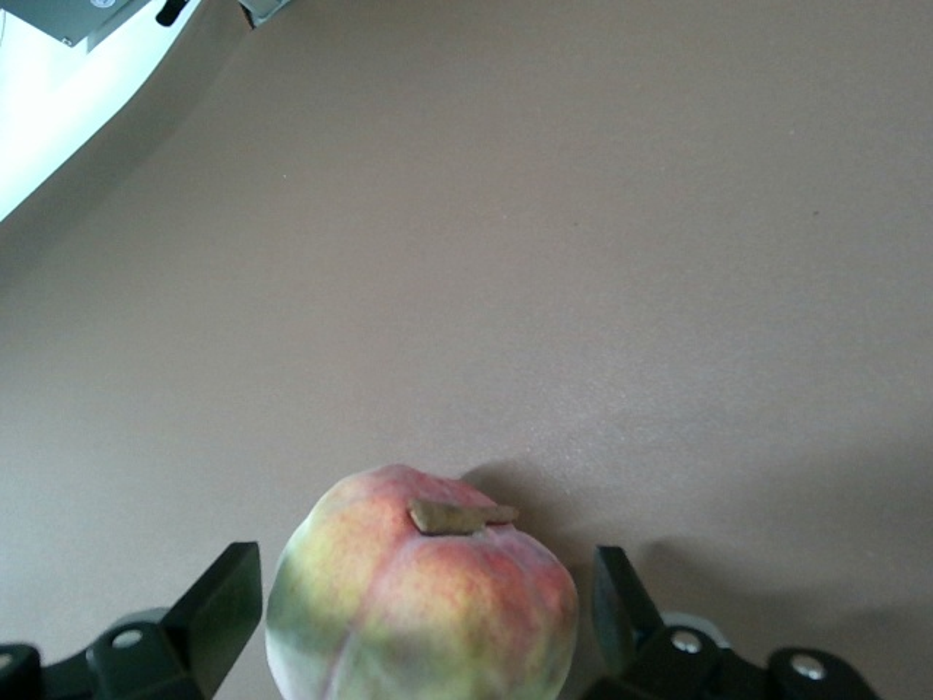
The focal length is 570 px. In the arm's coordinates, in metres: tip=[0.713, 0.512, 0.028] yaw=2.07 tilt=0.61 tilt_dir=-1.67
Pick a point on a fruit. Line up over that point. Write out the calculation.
Fruit: pixel (389, 611)
Going straight down, the gripper lands at: (432, 557)
Error right in the image: about 0.015 m (as if seen from straight overhead; perspective puts the point's pixel left of the landing spot)
Error up in the image: about -0.006 m
Image right, in the arm's axes = (cos(yaw), sin(yaw)) = (cos(2.07), sin(2.07)) = (-0.479, 0.878)
Image up, in the arm's axes = (-sin(yaw), cos(yaw)) = (-0.878, -0.479)
Move = error right * image right + error up * image up = 0.015 * (-0.479, 0.878) + (-0.006) * (-0.878, -0.479) = (-0.002, 0.016) m
Target = tip + move = (0.713, 0.512) + (-0.002, 0.016) = (0.711, 0.528) m
Length of the move = sqrt((-0.002)^2 + 0.016^2) = 0.016 m
Lined up before moving (within 0.02 m)? 0.016 < 0.02, so yes
